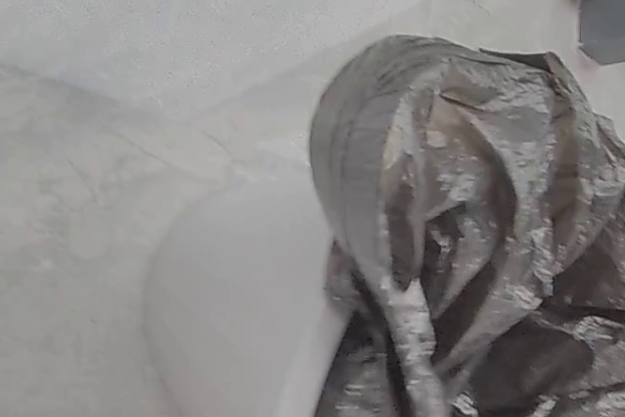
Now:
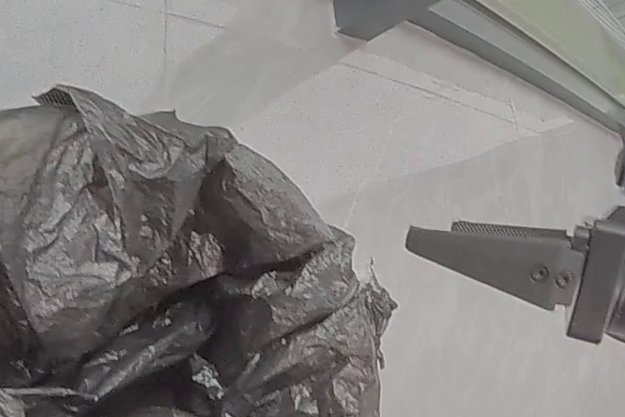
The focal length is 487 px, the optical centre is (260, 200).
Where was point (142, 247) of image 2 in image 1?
[555, 263]
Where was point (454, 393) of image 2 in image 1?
out of view
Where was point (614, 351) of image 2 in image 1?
out of view
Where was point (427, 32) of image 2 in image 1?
out of view
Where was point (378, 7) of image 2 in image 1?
out of view
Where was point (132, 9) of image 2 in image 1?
out of view
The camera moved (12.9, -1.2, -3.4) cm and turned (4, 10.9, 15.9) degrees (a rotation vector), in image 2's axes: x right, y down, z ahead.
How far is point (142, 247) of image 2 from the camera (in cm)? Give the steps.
Match in image 1: (555, 263)
Lens distortion: too large to triangulate
Estimated depth ~ 20.7 cm
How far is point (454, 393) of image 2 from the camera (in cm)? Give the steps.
Match in image 1: out of view, so can't triangulate
Estimated depth ~ 67.7 cm
